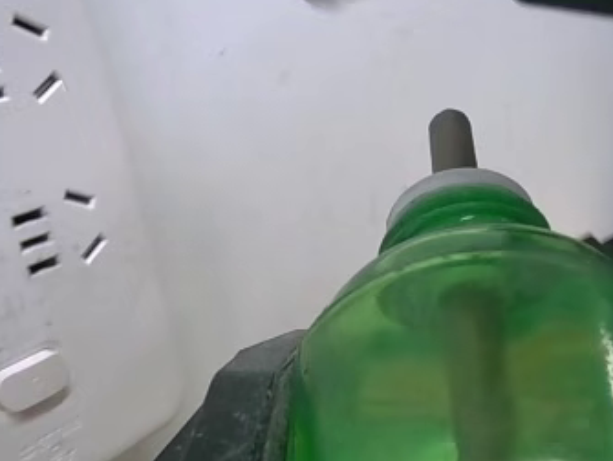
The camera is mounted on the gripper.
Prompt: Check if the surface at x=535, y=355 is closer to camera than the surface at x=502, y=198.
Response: Yes

